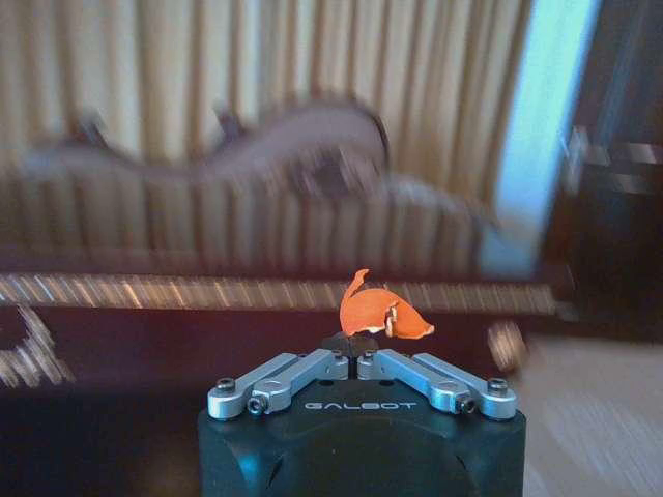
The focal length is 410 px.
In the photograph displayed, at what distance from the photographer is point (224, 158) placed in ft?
6.18

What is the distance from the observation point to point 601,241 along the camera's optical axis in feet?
5.58

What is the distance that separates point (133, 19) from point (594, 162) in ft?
7.64

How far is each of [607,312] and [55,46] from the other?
3.02m

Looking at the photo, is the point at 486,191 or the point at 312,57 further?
the point at 486,191

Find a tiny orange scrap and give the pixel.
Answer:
(381, 315)

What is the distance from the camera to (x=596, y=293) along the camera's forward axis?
68.88 inches

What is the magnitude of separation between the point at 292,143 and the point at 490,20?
146.6 centimetres

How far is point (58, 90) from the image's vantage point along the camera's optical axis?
2.20m

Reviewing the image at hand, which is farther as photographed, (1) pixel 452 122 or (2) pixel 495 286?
(1) pixel 452 122

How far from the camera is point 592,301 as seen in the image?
1739mm

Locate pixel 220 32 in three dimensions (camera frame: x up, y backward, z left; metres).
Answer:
(1.204, -2.217, 0.587)

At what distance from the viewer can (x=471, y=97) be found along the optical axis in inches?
96.62

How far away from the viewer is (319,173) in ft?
5.52

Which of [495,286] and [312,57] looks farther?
[312,57]

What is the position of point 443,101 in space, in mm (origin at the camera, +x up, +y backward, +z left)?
(905, -2448, -709)

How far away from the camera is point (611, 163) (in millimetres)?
1591

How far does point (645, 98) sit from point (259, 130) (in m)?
1.56
